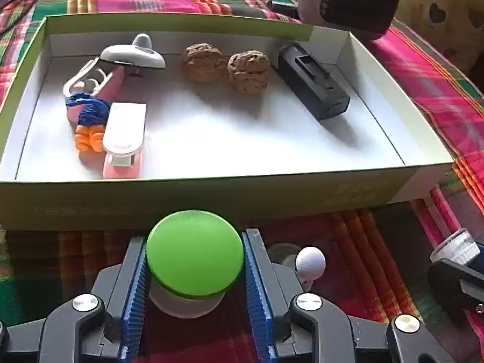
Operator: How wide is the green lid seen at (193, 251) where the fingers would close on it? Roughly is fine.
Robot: Approximately 3 cm.
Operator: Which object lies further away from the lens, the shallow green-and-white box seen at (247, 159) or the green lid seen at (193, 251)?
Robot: The shallow green-and-white box.
